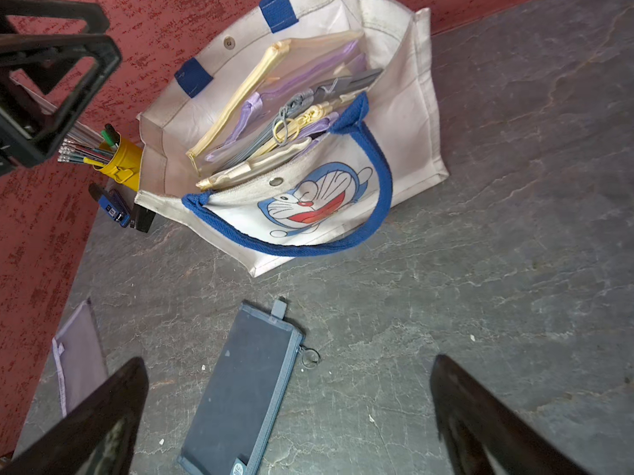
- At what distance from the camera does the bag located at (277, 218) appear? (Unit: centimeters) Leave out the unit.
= 34.3
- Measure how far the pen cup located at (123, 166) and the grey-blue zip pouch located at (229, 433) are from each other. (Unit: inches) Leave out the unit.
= 20.7
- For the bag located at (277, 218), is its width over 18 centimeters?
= Yes.
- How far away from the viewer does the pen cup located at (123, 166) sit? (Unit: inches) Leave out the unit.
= 25.0
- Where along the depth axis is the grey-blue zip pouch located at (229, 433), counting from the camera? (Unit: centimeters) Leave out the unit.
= 39.7
